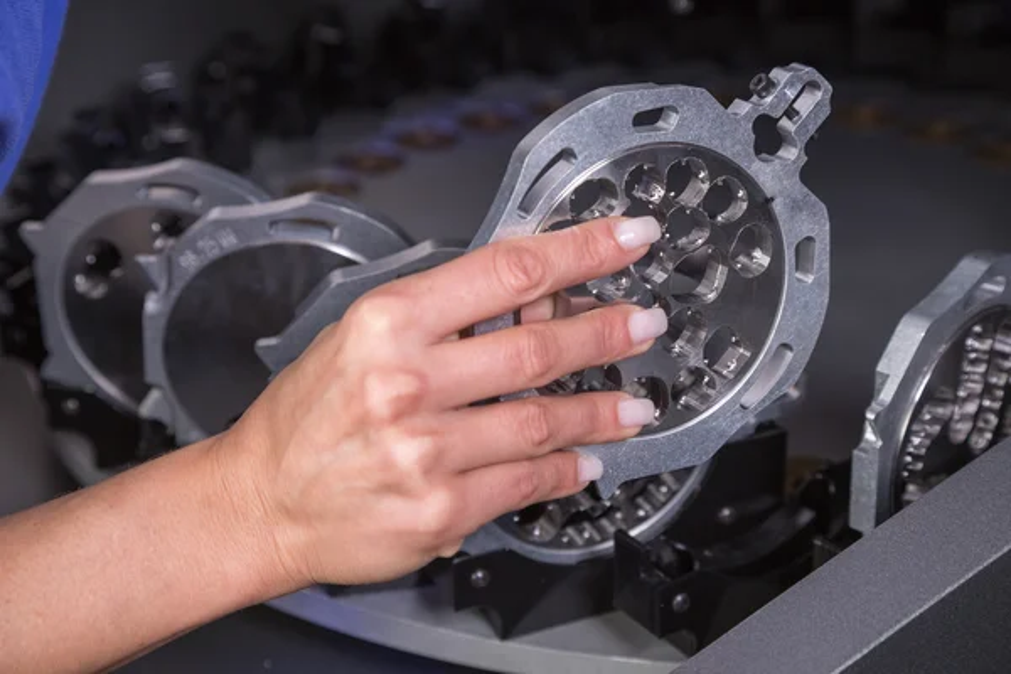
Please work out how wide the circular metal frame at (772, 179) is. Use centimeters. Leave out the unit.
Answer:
12.6
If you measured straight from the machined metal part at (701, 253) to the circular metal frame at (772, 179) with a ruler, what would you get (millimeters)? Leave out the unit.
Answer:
38
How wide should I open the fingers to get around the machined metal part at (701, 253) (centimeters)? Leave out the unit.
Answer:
13.0
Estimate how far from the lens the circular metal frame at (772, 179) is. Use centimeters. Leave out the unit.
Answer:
77.6
